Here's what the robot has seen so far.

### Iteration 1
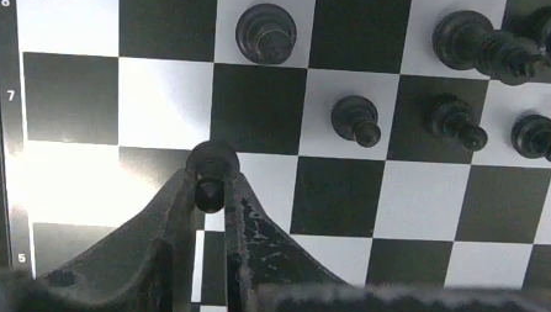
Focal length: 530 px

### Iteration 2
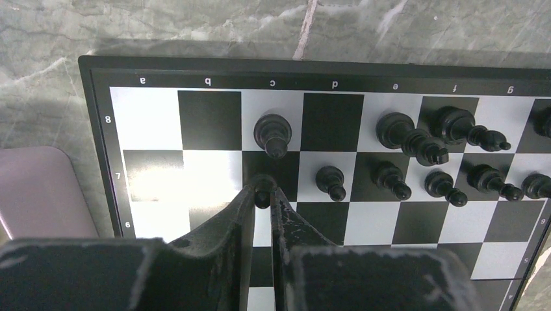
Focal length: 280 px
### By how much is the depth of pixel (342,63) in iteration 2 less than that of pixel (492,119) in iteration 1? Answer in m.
0.052 metres

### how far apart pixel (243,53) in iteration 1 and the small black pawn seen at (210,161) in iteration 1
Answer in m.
0.038 metres

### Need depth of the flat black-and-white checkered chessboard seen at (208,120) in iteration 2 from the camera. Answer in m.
0.145 metres

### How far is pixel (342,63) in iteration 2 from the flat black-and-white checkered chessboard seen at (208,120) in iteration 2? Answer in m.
0.074 metres

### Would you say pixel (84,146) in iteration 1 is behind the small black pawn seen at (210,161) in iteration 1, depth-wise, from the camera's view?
Yep

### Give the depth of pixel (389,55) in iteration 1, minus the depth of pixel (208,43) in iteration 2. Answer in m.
0.033 metres

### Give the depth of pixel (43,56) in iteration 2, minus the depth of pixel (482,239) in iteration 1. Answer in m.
-0.067 metres

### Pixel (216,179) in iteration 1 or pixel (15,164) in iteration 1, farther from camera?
Pixel (15,164) in iteration 1

